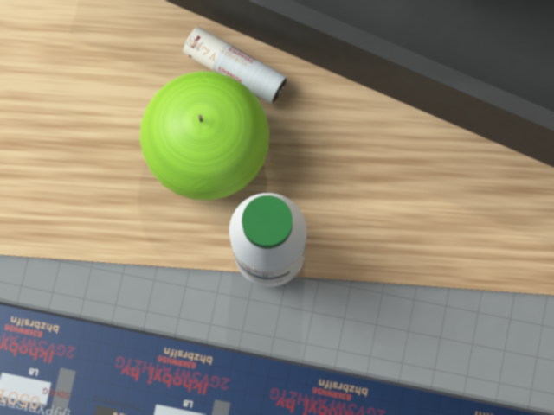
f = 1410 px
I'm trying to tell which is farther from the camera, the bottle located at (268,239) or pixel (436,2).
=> Pixel (436,2).
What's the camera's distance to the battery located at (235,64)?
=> 941 millimeters.
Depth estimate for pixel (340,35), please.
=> 888 millimeters.
